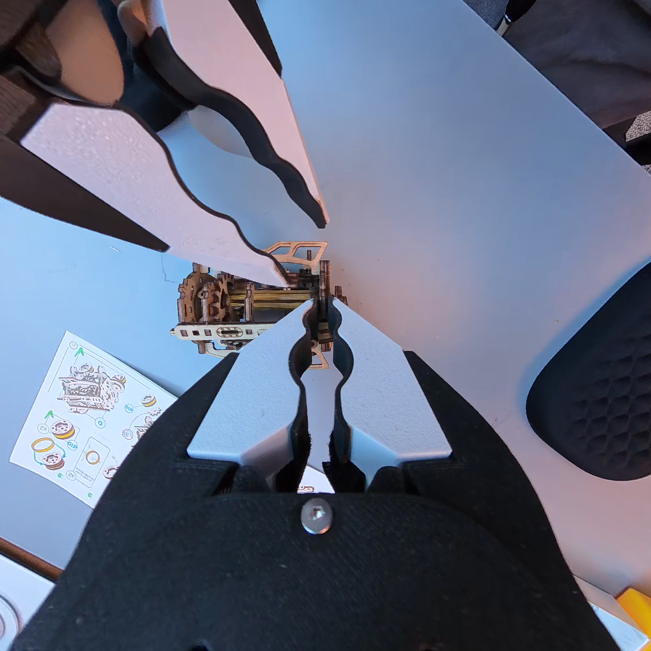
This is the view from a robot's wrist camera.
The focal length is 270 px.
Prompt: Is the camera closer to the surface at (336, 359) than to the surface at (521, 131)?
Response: Yes.

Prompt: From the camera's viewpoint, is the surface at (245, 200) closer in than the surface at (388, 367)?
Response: No.

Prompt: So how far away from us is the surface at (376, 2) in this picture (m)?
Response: 0.18

